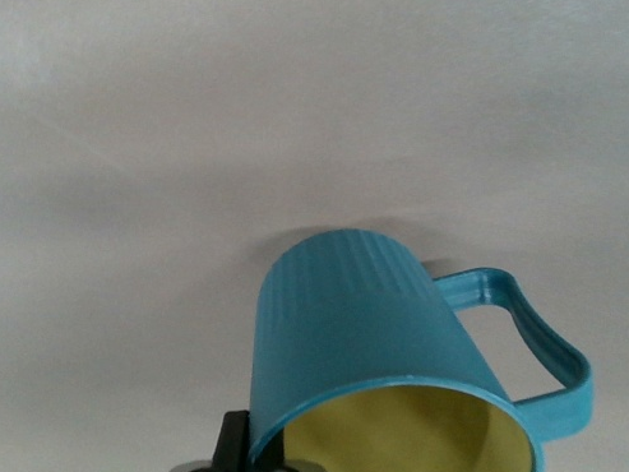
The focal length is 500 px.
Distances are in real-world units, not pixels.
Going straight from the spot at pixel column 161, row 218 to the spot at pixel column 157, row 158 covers 0.03 meters.
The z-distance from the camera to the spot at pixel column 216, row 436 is 0.27 meters.
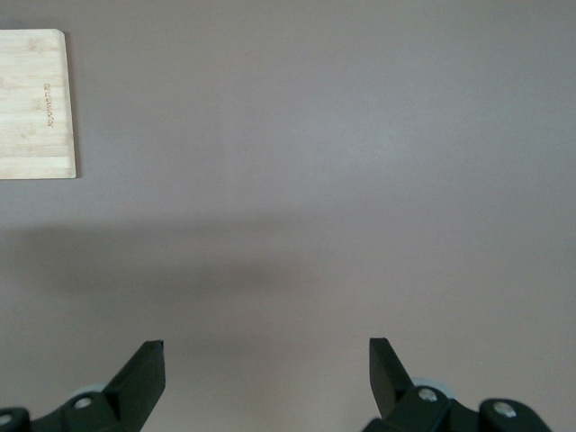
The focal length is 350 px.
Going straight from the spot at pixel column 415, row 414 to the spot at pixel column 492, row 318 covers 0.61 meters.
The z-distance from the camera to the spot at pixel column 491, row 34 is 0.54 meters.
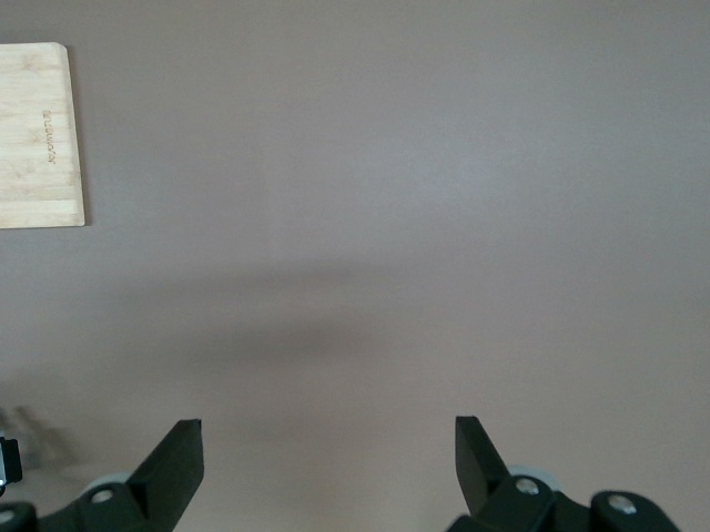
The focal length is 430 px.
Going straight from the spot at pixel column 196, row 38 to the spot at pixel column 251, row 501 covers 0.67 meters.
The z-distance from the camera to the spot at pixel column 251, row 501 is 0.65 meters.
